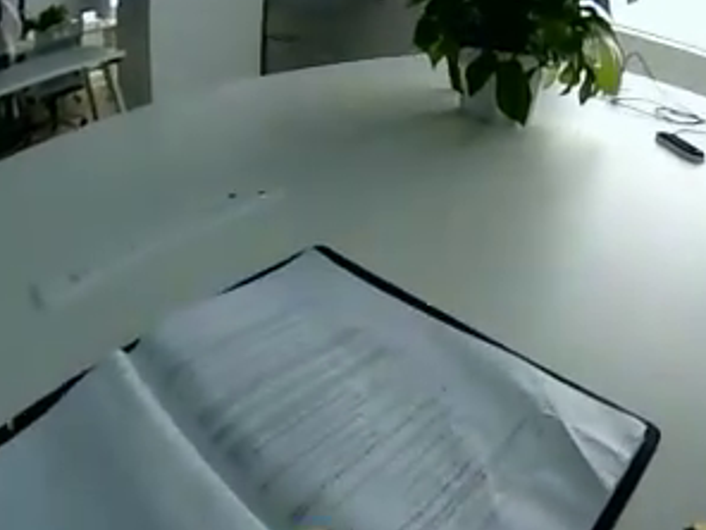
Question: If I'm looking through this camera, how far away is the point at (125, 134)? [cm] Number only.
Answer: 80.0

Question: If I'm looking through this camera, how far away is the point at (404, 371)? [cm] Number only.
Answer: 30.7

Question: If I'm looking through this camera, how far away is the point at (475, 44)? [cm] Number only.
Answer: 71.6

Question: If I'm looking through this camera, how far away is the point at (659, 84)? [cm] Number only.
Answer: 143.6

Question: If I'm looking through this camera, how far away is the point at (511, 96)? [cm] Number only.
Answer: 69.9

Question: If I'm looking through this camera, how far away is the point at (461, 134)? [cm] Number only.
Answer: 73.9

